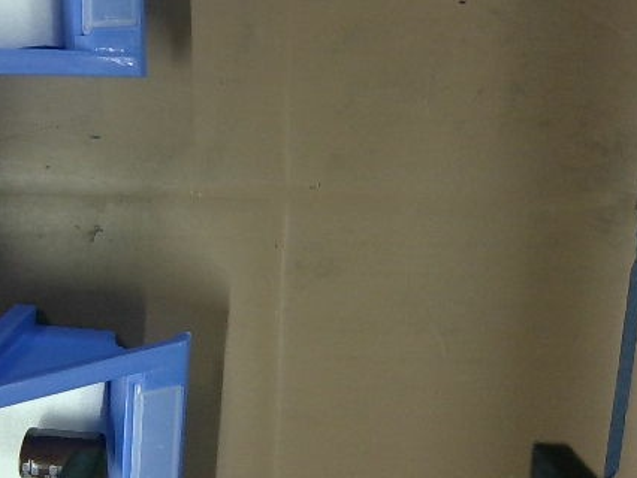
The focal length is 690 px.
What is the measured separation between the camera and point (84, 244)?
1.426 feet

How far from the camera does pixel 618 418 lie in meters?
0.489

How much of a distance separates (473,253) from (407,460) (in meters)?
0.150

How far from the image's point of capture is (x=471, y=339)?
1.538 feet

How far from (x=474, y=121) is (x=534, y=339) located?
15.1 centimetres

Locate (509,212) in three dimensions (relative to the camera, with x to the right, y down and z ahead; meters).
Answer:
(0.122, -0.017, 0.454)

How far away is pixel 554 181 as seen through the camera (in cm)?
45.2

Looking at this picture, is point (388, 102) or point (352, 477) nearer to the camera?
point (388, 102)

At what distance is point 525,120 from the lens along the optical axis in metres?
0.442

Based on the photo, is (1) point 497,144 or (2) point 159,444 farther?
(1) point 497,144

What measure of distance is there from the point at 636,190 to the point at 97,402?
36.6 centimetres

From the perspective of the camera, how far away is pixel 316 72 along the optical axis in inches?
16.73

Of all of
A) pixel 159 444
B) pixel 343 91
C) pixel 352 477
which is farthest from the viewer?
pixel 352 477

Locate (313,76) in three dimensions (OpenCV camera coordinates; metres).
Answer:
(-0.003, -0.100, 0.425)

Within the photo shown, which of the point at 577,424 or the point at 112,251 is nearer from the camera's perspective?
the point at 112,251

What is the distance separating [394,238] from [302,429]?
14.4 centimetres

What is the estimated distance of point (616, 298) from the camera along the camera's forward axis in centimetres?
47.1

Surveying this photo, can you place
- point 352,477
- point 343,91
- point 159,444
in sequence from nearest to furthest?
1. point 159,444
2. point 343,91
3. point 352,477

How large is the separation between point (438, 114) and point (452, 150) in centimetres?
2.4

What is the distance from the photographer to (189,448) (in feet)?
1.537

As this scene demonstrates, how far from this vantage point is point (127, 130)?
1.386 feet

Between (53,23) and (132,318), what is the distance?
190 mm

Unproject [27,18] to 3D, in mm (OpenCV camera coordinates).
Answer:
(-167, -127, 382)
